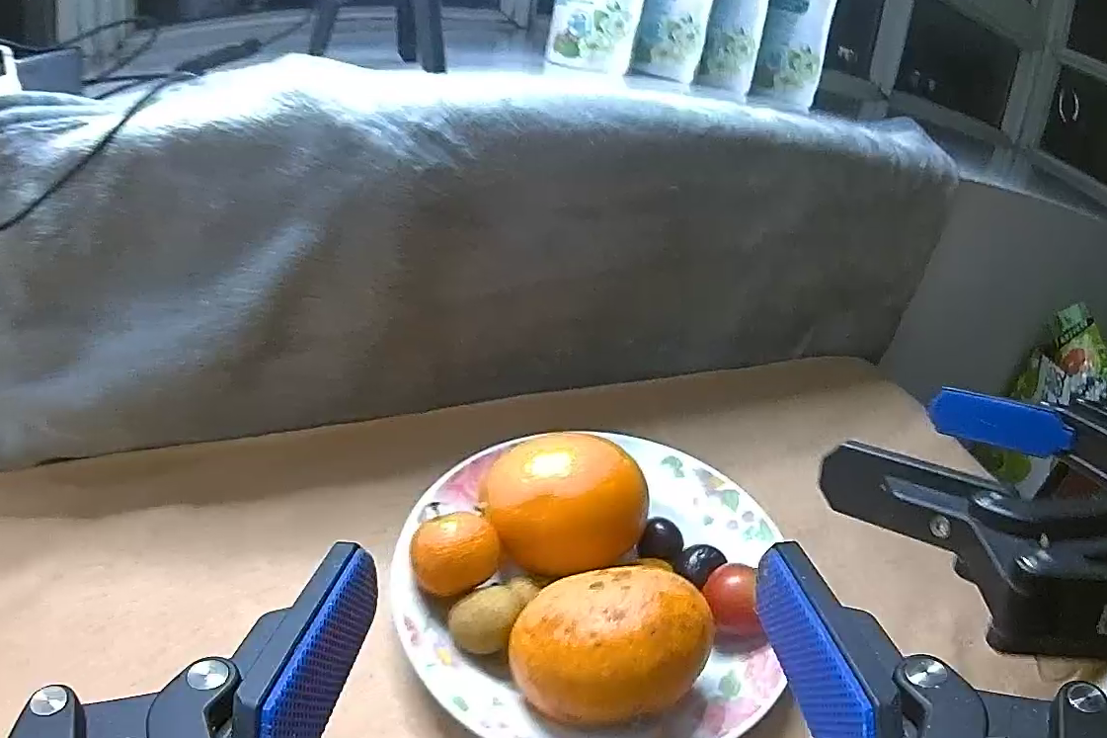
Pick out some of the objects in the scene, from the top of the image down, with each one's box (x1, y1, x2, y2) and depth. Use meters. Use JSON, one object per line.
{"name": "large orange fruit", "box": [482, 433, 648, 577], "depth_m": 0.244}
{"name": "large orange fruit", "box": [410, 513, 501, 598], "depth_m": 0.226}
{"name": "red tomato", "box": [703, 563, 762, 634], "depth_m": 0.236}
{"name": "large orange fruit", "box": [509, 565, 714, 726], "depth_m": 0.180}

